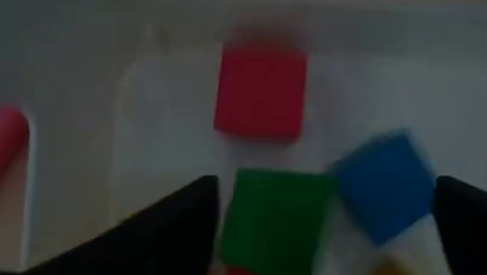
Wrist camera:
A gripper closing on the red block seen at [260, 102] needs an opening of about 30 mm.
